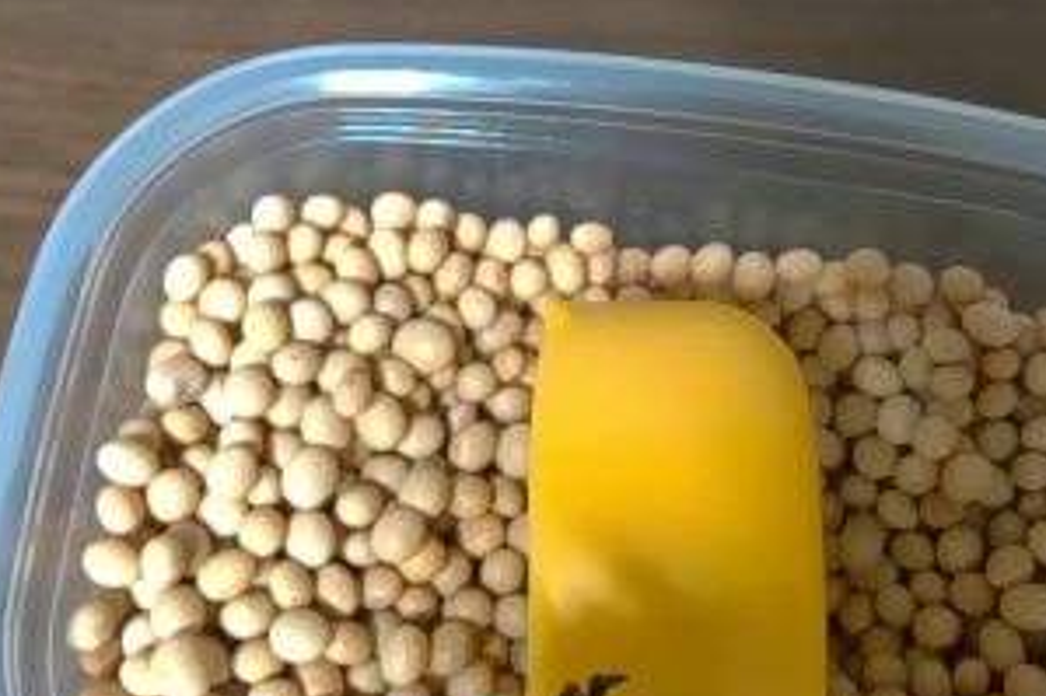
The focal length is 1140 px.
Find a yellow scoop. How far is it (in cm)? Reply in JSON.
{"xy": [673, 445], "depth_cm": 13.0}
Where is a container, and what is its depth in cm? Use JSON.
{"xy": [690, 152], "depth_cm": 15.7}
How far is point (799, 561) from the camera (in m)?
0.13
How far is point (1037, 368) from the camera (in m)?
0.16
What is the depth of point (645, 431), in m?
0.13
